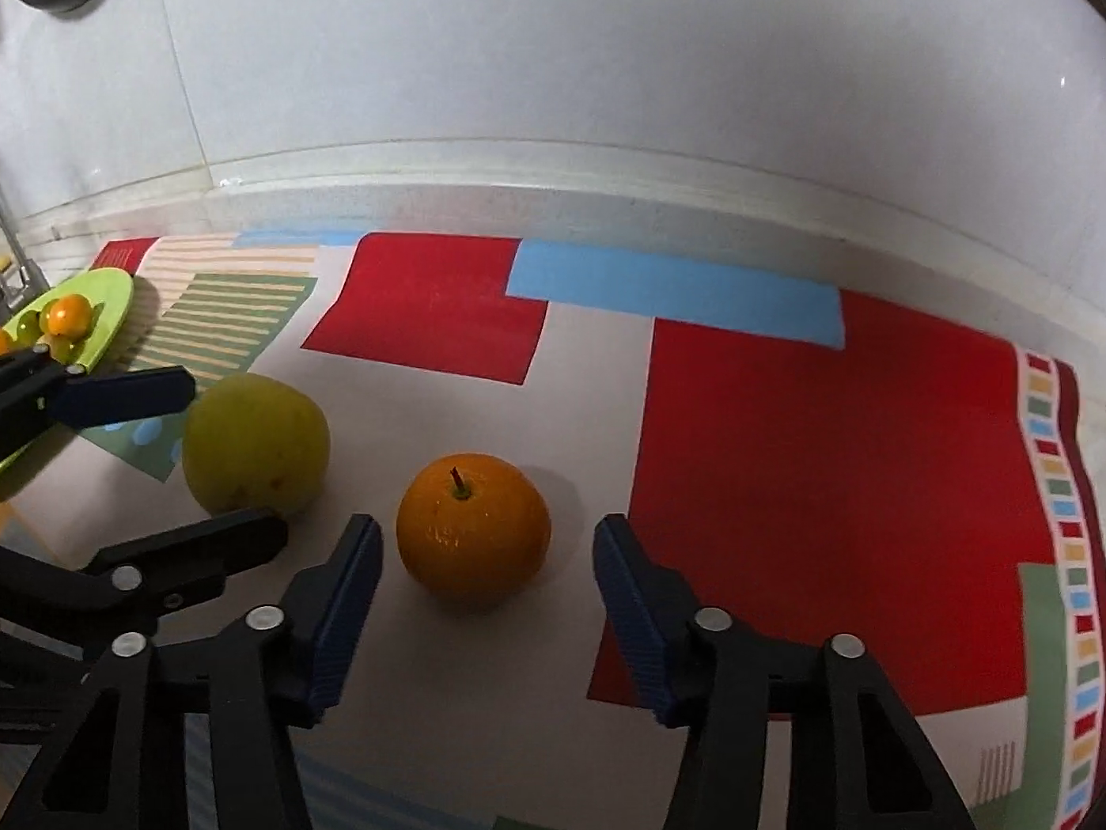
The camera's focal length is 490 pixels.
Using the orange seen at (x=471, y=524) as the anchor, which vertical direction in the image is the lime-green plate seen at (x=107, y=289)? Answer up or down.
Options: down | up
up
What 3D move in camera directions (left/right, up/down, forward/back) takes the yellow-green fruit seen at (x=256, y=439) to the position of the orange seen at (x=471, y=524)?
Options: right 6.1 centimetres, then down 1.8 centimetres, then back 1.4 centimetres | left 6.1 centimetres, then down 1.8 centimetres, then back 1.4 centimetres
right 6.1 centimetres, then down 1.8 centimetres, then back 1.4 centimetres
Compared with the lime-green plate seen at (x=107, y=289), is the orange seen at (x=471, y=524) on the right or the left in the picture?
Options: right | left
right
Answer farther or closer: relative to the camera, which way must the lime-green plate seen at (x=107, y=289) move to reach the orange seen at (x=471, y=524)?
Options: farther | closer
closer
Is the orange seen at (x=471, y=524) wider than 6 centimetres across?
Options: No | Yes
No
